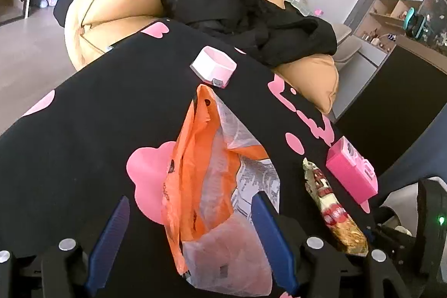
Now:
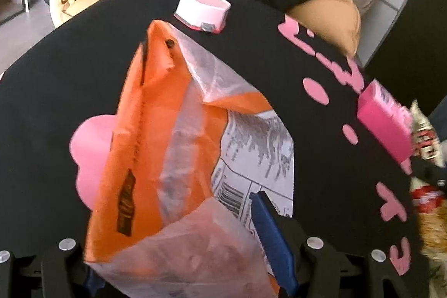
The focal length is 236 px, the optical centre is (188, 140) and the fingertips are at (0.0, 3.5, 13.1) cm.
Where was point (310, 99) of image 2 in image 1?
[290, 150]
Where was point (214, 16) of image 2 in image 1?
[223, 74]
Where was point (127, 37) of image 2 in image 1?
[155, 81]
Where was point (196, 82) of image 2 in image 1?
[223, 133]
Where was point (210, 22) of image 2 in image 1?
[220, 78]
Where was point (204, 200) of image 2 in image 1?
[230, 214]
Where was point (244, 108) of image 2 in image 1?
[252, 155]
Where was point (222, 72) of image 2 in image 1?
[242, 129]
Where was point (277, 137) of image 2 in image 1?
[269, 177]
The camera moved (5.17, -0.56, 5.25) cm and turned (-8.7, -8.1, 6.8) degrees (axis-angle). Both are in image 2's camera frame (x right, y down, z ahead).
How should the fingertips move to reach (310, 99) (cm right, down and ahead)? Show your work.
Match in image 1: (290, 150)
Lens distortion: too large to triangulate
Estimated depth ≈ 24.6 cm
Right of the camera ≈ 14.1 cm
Down from the camera ≈ -4.8 cm
Offset = (right, down, depth) - fingertips = (14.1, -4.8, 24.6) - (0.0, 3.5, 13.1) = (14.1, -8.3, 11.5) cm
Between the fingers? no
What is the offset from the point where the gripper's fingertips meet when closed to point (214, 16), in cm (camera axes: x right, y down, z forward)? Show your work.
Match in image 1: (223, 74)
Lens distortion: large, but it mostly cancels out here
With the camera's turn undone = (223, 74) rotated by (8.7, 8.1, -6.8) degrees = (250, 24)
Disparity in x = 250 - 214 = 36 px
Pixels from centre = 250 - 188 = 62 px
Depth = (focal length * move right - pixels from centre * move ahead) / disparity = (236 * 5.17 - 62 * 5.25) / 36 = (1220.12 - 325.5) / 36 = 894.62 / 36 = 24.9 cm
Right of the camera ≈ 2.9 cm
Down from the camera ≈ -14.7 cm
Offset = (right, down, depth) - fingertips = (2.9, -14.7, 24.9) - (0.0, 3.5, 13.1) = (2.9, -18.2, 11.8) cm
Between the fingers? no
